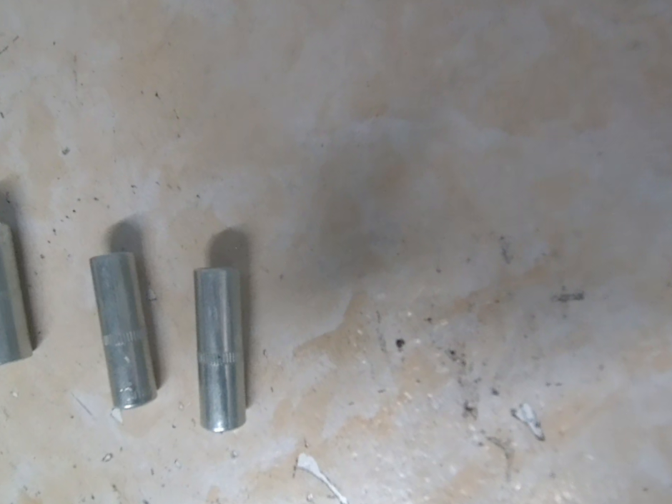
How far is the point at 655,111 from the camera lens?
149 mm

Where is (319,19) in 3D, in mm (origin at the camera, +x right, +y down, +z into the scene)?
(-7, -64, 154)

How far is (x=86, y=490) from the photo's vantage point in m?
0.16

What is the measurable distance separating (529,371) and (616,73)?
0.254ft

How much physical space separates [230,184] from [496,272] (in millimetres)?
84

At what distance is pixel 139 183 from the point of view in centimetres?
15.8

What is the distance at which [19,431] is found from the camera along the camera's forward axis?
16.1 centimetres

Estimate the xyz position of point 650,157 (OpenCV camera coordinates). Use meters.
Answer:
(0.080, -0.022, 0.149)

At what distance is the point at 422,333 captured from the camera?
152mm

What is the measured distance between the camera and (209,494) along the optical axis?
0.16 metres

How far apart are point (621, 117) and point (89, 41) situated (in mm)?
161

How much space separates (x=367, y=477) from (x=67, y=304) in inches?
4.67

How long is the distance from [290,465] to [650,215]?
12.2cm

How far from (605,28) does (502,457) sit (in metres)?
0.11

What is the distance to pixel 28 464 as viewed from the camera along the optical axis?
16.1 centimetres

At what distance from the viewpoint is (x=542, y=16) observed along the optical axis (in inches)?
5.93

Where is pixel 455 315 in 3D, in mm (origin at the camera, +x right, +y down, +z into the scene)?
(34, 18, 152)

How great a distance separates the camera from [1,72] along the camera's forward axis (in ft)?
0.53
